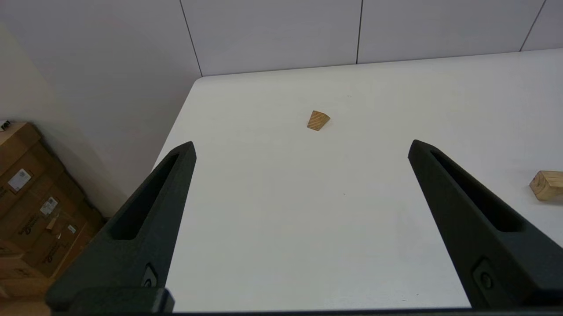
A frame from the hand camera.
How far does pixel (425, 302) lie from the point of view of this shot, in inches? 11.7 inches or so.
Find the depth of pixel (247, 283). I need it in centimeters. Pixel (247, 283) sits about 32.6 centimeters away.
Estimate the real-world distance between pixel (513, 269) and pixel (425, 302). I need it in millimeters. I get 279 millimeters.
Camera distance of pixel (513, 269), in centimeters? Approximately 6.6 centimeters.
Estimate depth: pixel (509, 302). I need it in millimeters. It's 67 millimeters away.
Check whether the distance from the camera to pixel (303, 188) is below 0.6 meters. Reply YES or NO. YES
